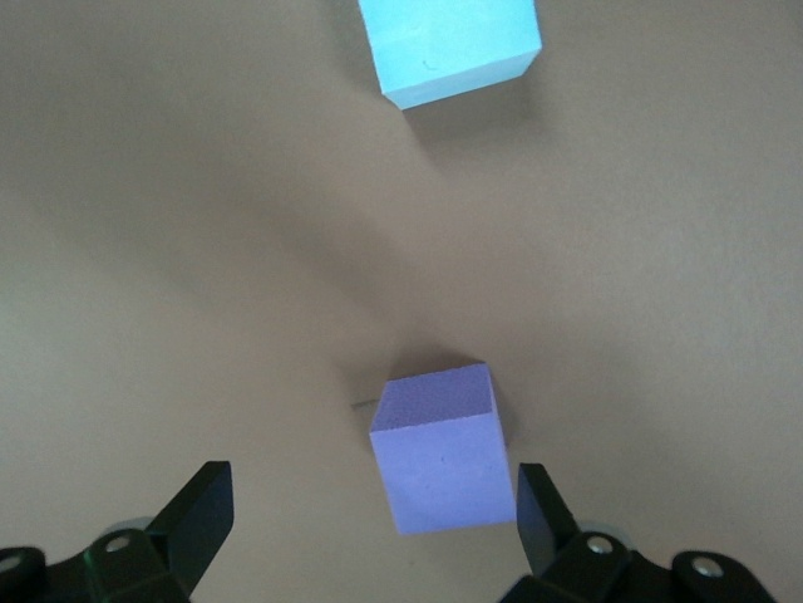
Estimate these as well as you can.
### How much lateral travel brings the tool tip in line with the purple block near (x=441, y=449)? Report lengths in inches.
1.0 in to the right

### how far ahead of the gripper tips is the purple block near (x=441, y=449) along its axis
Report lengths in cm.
about 5.8 cm

